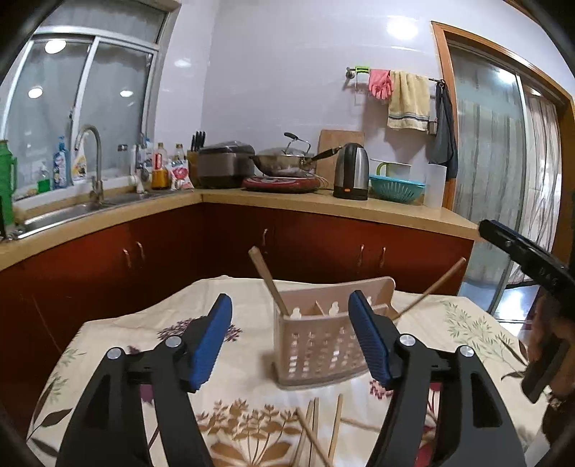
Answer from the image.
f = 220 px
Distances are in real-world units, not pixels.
* **line length the spot at (264, 360) to the spot at (131, 254):** 0.582m
* **far object the spot at (210, 242) vs the spot at (264, 360):** the spot at (210, 242)
* **farther from lens, the spot at (131, 254) or the spot at (289, 397):** the spot at (131, 254)
* **farther from camera (the spot at (382, 301) vs the spot at (243, 213)):** the spot at (243, 213)
* **lens-to-spot at (137, 126) distance:** 1.081m
* **Distance (the spot at (382, 301), the spot at (137, 126)):** 1.657m
